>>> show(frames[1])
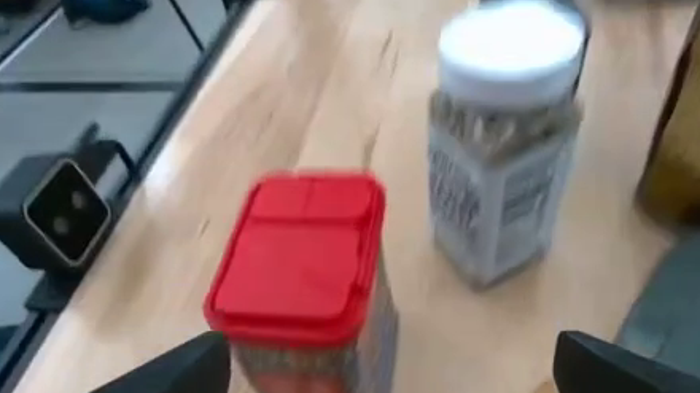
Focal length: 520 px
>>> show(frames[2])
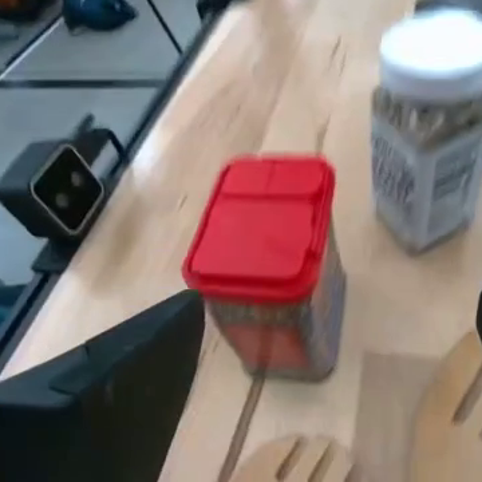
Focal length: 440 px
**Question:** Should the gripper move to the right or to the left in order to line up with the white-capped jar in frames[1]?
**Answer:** right

